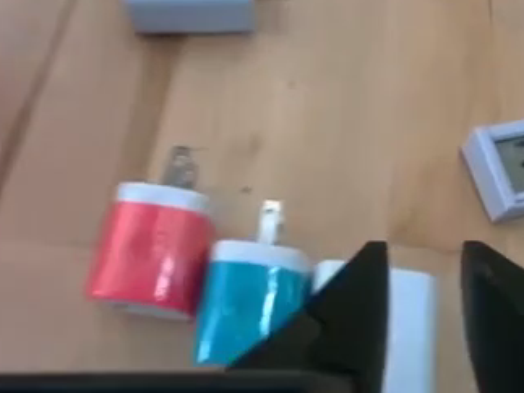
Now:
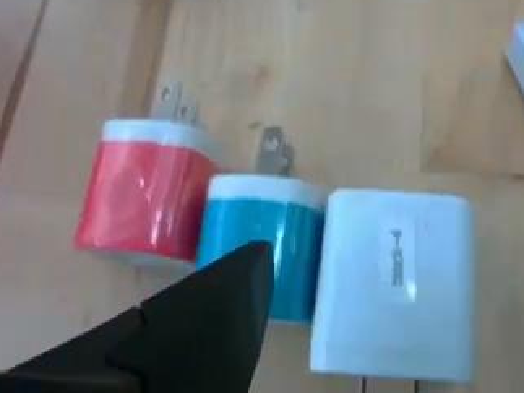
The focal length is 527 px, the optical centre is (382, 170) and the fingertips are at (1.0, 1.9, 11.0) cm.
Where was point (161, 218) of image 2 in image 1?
[167, 274]
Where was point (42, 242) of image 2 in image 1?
[35, 288]
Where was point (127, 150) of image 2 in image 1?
[140, 211]
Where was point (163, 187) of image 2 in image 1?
[171, 247]
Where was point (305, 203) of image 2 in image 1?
[298, 270]
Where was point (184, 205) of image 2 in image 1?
[187, 263]
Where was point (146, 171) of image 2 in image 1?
[157, 231]
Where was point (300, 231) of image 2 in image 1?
[294, 294]
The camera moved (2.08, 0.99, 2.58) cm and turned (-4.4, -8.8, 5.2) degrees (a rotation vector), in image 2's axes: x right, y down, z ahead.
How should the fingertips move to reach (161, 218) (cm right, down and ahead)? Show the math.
Same point in image 1: (167, 274)
Lens distortion: small
With the camera's turn undone = (167, 274) rotated by (4.4, 8.8, -5.2) degrees = (266, 243)
Disparity in x = 266 − 161 = 105 px
Pixels from centre = 266 − 382 = -116 px
Depth = (focal length × move right − pixels from centre × move ahead) ÷ disparity = (527 × 2.08 − (-116) × 2.58) ÷ 105 = (1096.16 − (-299.28)) ÷ 105 = 1395.44 ÷ 105 = 13.3 cm
Right of the camera = (x − centre x) × depth ÷ focal length = (161 − 382) × 13.3 ÷ 527 = -5.6 cm
Down from the camera = (y − centre y) × depth ÷ focal length = (218 − 170) × 13.3 ÷ 527 = 1.2 cm
Offset = (right, down, depth) − fingertips = (-5.6, 1.2, 13.3) − (1.0, 1.9, 11.0) = (-6.6, -0.7, 2.3) cm
Is that point where the fingertips would close? no
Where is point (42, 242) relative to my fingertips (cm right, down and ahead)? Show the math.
Same point in image 1: (35, 288)
Lens distortion: small
With the camera's turn undone = (35, 288) rotated by (4.4, 8.8, -5.2) degrees = (154, 263)
Disparity in x = 154 − 42 = 112 px
Pixels from centre = 154 − 382 = -228 px
Depth = (focal length × move right − pixels from centre × move ahead) ÷ disparity = (527 × 2.08 − (-228) × 2.58) ÷ 112 = (1096.16 − (-588.24)) ÷ 112 = 1684.4 ÷ 112 = 15.0 cm
Right of the camera = (x − centre x) × depth ÷ focal length = (42 − 382) × 15.0 ÷ 527 = -9.7 cm
Down from the camera = (y − centre y) × depth ÷ focal length = (242 − 170) × 15.0 ÷ 527 = 2.0 cm
Offset = (right, down, depth) − fingertips = (-9.7, 2.0, 15.0) − (1.0, 1.9, 11.0) = (-10.7, 0.1, 4.0) cm
Is that point where the fingertips would close? no
